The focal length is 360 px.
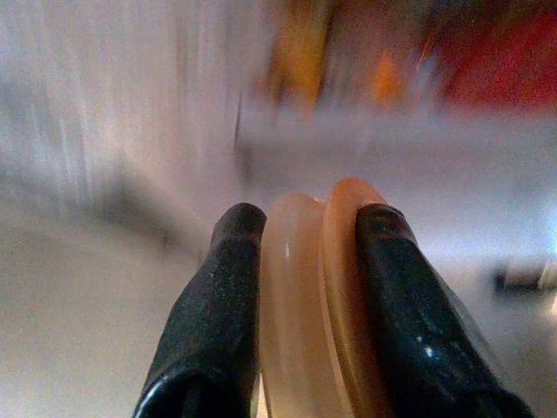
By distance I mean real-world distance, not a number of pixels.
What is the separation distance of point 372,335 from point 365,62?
341 mm

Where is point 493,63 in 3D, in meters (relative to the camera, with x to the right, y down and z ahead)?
(0.207, -0.144, 0.347)

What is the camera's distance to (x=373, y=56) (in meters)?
0.349

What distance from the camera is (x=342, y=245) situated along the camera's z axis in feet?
0.263

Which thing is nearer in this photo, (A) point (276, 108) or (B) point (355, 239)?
(B) point (355, 239)

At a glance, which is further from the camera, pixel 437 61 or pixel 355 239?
pixel 437 61

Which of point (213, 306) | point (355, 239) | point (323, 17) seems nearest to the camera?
point (213, 306)

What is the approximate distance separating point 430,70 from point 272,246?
34.6 cm

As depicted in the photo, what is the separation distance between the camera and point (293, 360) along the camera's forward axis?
0.219ft

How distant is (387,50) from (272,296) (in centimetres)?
33.8

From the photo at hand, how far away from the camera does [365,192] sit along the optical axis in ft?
0.333

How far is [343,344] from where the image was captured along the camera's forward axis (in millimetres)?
66

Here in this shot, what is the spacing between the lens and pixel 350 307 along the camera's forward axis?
70mm

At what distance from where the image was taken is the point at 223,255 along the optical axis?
0.072 m

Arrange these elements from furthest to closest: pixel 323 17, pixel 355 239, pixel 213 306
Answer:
pixel 323 17
pixel 355 239
pixel 213 306

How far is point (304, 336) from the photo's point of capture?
0.069 metres

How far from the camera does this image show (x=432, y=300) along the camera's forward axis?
59 mm

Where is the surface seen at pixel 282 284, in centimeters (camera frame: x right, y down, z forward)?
(0.0, 1.6, 7.5)

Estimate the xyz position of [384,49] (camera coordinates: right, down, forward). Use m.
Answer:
(0.099, -0.156, 0.344)

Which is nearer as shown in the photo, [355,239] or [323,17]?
[355,239]

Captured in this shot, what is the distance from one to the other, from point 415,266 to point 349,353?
0.020m

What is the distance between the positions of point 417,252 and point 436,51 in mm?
345
